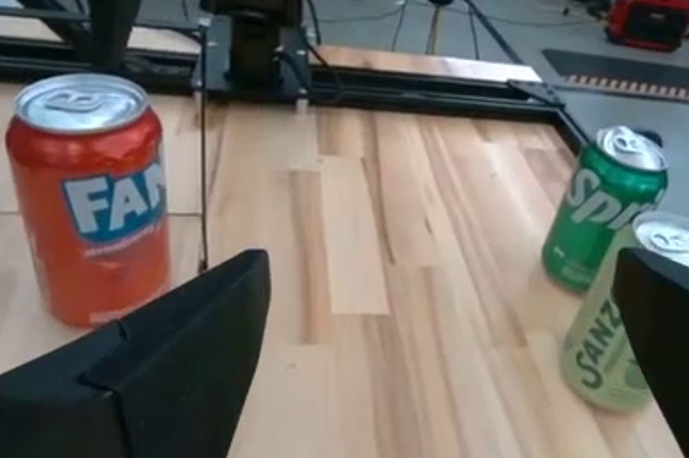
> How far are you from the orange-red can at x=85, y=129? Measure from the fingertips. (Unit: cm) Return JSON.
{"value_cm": 20.0}
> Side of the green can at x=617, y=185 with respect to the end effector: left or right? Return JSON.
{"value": "right"}
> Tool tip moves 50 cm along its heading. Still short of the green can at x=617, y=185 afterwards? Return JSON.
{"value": false}
